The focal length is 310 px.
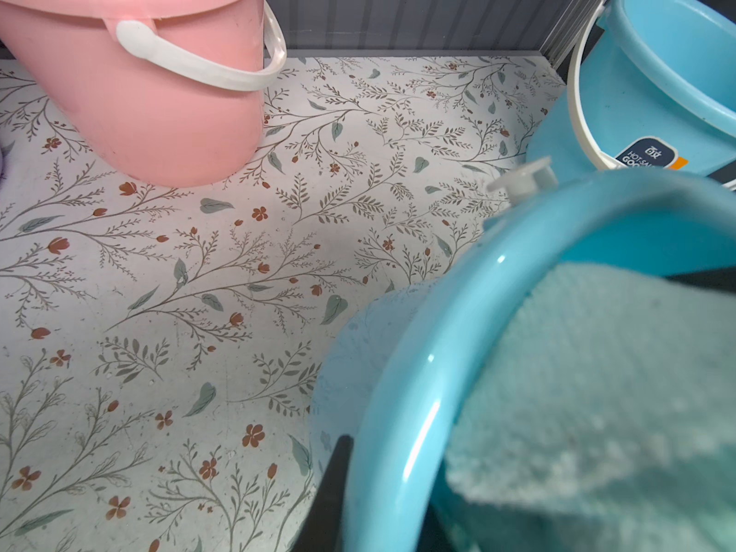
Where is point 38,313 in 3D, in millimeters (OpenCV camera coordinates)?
(-265, 28, 249)

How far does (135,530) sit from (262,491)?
0.272ft

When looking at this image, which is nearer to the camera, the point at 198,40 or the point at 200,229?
the point at 198,40

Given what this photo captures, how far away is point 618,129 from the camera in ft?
1.03

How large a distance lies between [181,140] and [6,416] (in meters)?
0.23

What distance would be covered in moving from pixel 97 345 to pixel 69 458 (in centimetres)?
7.5

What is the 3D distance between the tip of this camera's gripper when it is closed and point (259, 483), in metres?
0.19

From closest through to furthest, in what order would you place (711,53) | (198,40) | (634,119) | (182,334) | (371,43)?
(198,40) < (182,334) < (634,119) < (711,53) < (371,43)

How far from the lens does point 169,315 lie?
0.885 ft

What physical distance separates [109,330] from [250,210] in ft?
0.52

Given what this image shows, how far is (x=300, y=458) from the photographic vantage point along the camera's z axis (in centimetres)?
24.9

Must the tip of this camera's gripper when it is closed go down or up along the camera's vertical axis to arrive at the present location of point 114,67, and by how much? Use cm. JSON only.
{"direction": "up", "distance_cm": 17.1}

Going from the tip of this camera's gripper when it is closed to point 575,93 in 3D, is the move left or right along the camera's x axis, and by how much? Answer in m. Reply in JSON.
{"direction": "right", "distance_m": 0.216}

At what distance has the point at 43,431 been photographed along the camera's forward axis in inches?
8.70

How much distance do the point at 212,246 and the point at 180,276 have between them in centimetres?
3.9

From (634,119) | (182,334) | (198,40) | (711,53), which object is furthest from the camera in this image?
(711,53)

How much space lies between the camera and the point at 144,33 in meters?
0.16

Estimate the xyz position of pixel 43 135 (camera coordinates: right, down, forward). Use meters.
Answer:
(-0.325, -0.131, 0.309)

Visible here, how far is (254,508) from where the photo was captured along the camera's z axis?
0.23 meters

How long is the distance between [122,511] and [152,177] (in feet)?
0.83

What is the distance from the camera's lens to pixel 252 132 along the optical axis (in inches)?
12.33

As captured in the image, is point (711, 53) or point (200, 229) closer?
point (200, 229)

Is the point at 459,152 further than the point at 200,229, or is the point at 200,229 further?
the point at 459,152

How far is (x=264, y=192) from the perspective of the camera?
341 mm

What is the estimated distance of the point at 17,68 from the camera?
0.33 metres

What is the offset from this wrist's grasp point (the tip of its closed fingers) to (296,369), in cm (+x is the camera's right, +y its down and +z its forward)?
(-6.3, 2.7, 18.0)

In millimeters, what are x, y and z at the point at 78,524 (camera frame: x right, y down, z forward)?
(-193, 155, 206)
